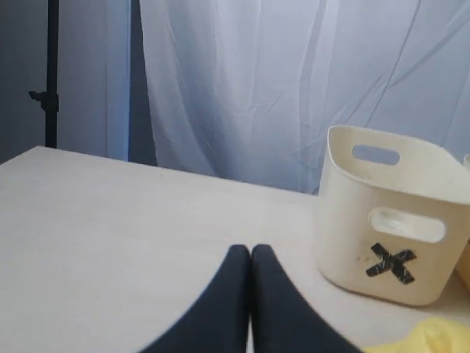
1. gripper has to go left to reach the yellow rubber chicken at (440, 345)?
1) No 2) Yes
1
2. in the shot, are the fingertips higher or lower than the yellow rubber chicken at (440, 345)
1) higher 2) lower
1
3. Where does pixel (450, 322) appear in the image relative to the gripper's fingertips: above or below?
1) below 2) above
1
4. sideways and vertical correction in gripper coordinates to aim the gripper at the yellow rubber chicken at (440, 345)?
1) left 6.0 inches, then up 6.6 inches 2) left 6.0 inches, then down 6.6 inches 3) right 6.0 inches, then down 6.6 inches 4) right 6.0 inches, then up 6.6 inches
3
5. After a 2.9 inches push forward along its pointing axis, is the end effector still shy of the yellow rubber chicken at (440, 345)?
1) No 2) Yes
2
